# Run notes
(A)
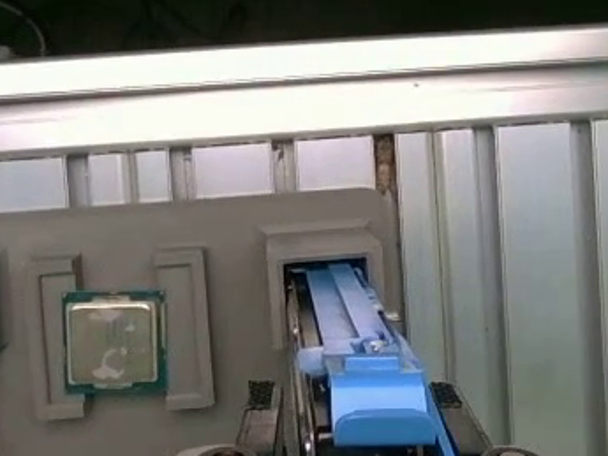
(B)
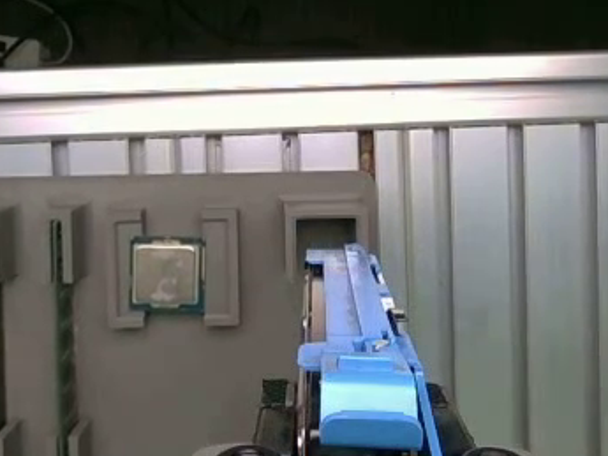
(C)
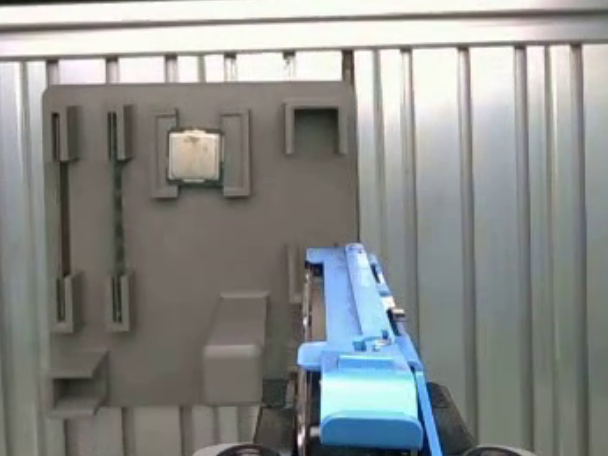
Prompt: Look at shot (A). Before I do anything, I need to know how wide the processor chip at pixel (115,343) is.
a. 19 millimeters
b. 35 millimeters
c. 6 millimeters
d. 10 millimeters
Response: b

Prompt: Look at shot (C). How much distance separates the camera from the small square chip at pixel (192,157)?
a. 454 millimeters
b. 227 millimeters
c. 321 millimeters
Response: a

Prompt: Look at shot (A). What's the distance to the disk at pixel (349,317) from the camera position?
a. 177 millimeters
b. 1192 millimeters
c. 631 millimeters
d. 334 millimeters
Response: a

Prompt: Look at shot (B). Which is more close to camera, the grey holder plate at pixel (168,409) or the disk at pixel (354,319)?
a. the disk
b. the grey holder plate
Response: a

